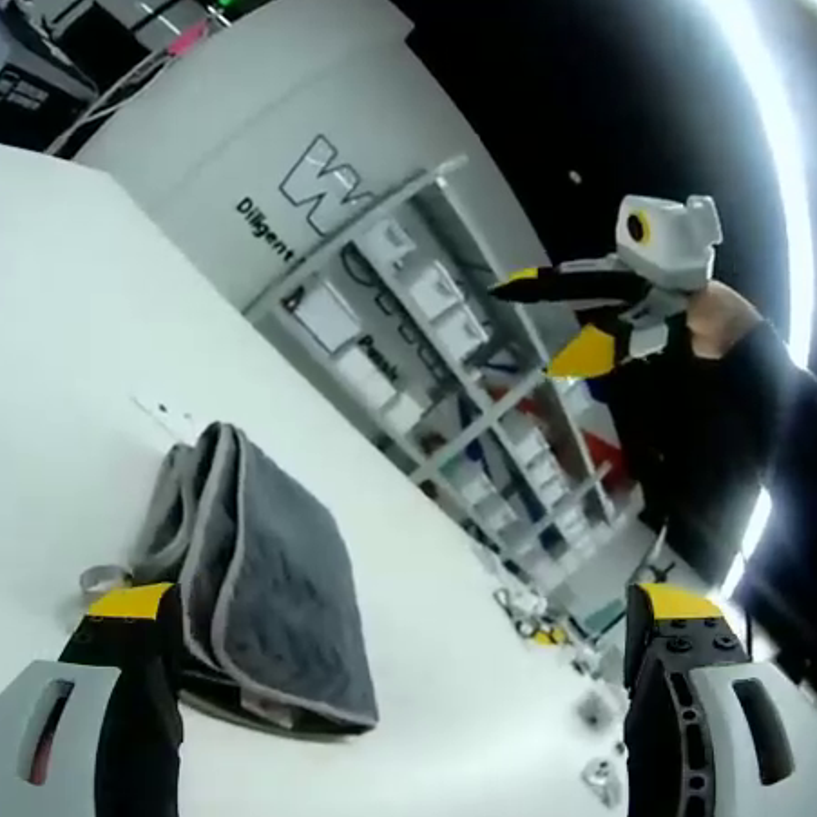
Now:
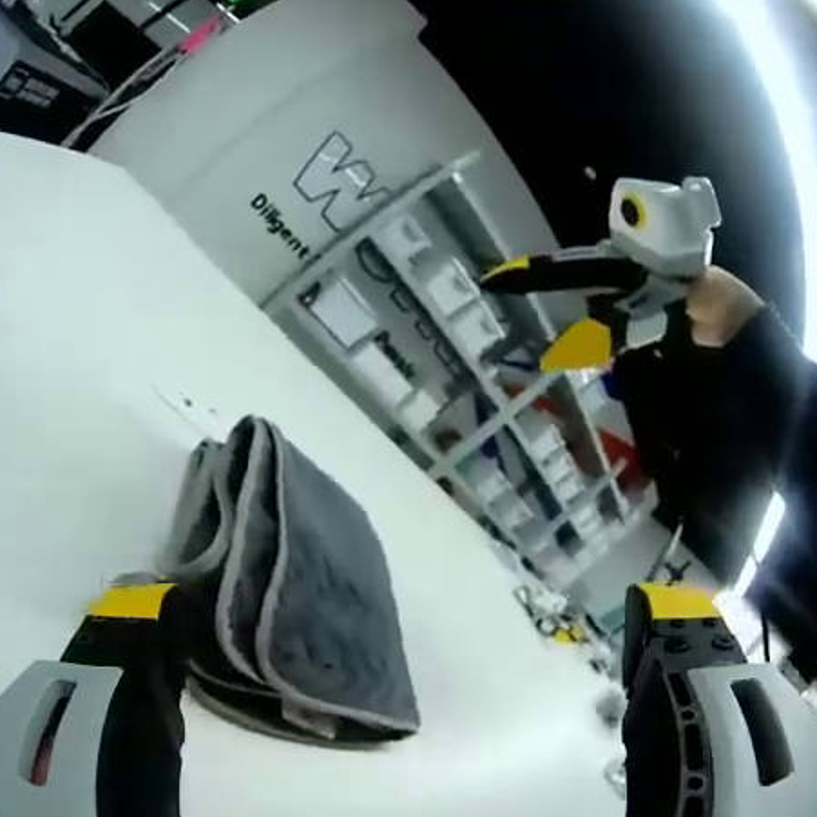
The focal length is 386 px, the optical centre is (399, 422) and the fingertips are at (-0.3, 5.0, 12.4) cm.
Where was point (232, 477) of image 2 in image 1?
[198, 479]
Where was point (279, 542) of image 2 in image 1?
[237, 540]
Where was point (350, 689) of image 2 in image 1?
[302, 680]
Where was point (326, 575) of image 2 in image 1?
[282, 570]
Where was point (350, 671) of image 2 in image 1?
[302, 662]
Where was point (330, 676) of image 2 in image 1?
[282, 667]
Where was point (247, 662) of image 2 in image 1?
[203, 650]
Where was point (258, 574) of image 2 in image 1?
[215, 569]
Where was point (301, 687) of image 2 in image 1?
[255, 676]
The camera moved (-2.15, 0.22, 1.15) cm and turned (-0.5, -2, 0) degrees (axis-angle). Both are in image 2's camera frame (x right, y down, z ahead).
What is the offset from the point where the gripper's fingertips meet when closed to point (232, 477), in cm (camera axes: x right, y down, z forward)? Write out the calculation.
Same point in image 1: (198, 479)
Lens distortion: too large to triangulate
Depth by eye ≈ 21.9 cm
Right of the camera ≈ -10.2 cm
Down from the camera ≈ 3.4 cm
From the fingertips = (right, down, depth) − fingertips = (-10.2, 3.4, 21.9) − (-0.3, 5.0, 12.4) = (-9.9, -1.6, 9.5) cm
Between the fingers? no
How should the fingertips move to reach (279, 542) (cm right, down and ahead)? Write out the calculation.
Same point in image 1: (237, 540)
Lens distortion: too large to triangulate
Depth by eye ≈ 18.3 cm
Right of the camera ≈ -6.1 cm
Down from the camera ≈ 6.1 cm
From the fingertips = (right, down, depth) − fingertips = (-6.1, 6.1, 18.3) − (-0.3, 5.0, 12.4) = (-5.8, 1.1, 5.9) cm
Between the fingers? no
